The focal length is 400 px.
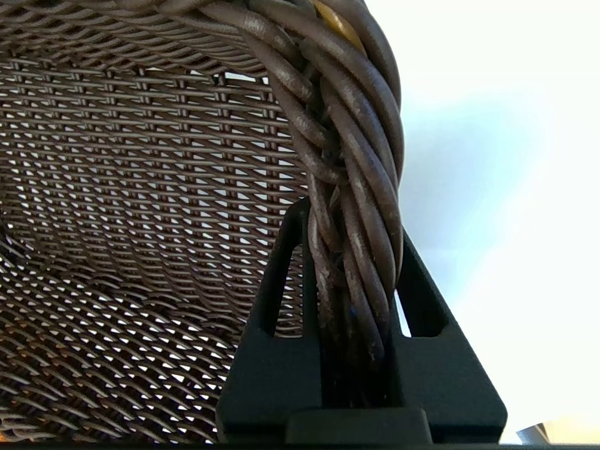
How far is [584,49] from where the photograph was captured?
21.8 cm

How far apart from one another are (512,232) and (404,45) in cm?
13.2

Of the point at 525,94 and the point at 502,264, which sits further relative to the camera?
the point at 502,264

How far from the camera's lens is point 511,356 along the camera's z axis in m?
0.269

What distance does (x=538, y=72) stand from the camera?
225 mm

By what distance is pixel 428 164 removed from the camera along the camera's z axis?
0.251m

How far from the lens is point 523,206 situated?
0.244 meters

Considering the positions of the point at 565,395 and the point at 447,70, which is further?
the point at 565,395

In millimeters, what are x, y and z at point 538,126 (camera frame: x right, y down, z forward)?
(137, -57, 232)

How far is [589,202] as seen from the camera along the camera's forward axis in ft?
0.770

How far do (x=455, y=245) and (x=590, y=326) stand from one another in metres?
0.097

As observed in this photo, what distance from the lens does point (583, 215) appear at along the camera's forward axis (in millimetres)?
238

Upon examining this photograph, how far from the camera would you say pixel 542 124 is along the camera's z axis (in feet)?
0.758

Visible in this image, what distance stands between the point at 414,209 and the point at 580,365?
0.486ft

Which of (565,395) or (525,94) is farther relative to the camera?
(565,395)

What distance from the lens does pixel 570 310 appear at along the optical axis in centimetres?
25.3

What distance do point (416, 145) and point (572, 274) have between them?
0.408 ft

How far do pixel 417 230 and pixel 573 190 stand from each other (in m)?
0.091

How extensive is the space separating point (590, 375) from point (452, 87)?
0.672 feet

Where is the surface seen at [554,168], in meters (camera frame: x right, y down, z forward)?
(0.149, -0.033, 0.235)

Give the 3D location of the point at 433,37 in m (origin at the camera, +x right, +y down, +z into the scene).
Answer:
(0.077, -0.108, 0.233)
